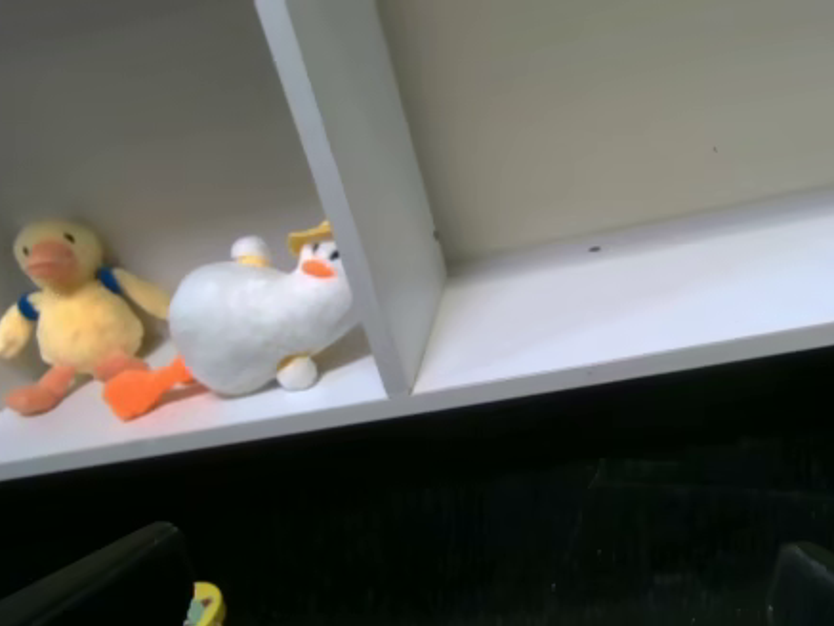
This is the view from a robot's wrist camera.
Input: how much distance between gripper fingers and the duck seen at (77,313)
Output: 426mm
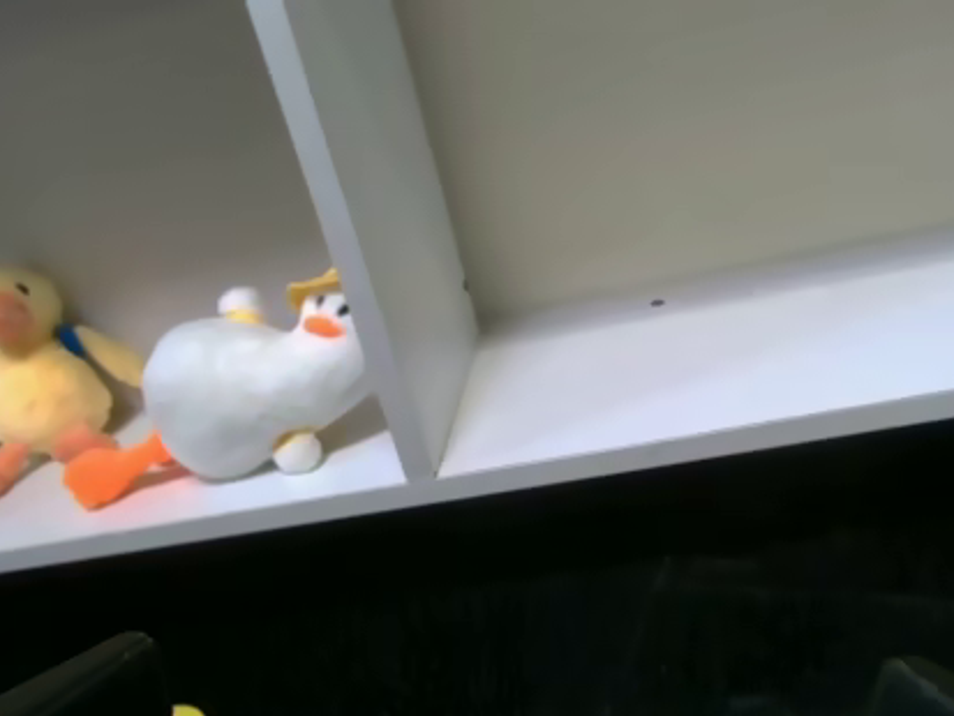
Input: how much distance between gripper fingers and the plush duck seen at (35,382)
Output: 425mm
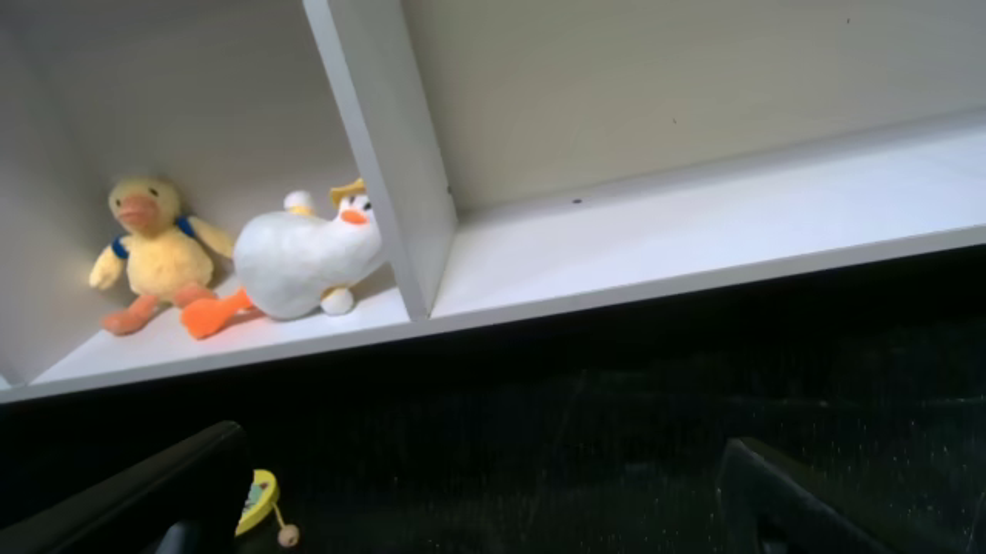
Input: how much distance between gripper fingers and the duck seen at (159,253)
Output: 427mm
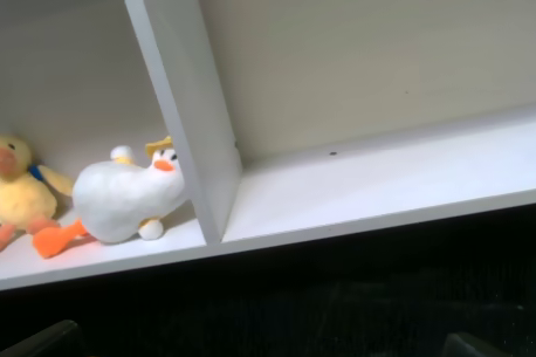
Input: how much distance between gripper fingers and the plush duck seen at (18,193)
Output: 426mm
